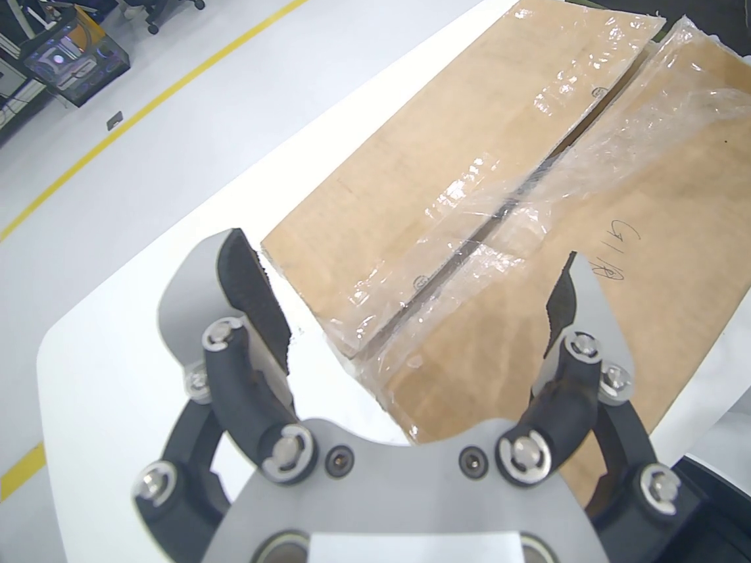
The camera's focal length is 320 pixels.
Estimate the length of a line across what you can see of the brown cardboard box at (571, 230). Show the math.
Actual size ~ 24.8 cm
Edge pixels: (431, 82), (698, 364)
Apparent size = sqrt((698 - 431)**2 + (364 - 82)**2) = 388 px
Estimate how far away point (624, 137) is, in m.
0.195
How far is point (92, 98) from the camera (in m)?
1.930
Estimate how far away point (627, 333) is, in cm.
15.7
